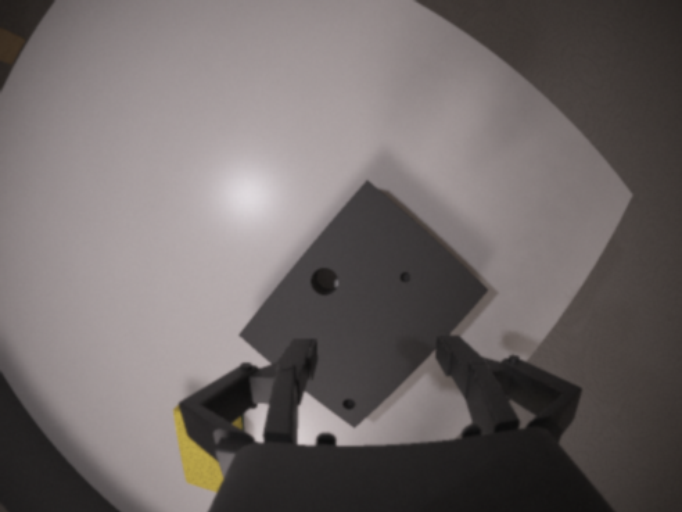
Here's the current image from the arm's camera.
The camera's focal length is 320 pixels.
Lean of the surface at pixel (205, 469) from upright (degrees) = 90
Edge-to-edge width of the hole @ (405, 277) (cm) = 0.8
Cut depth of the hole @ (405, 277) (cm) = 0.6
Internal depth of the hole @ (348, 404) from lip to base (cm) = 0.8
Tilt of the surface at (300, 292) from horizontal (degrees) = 0
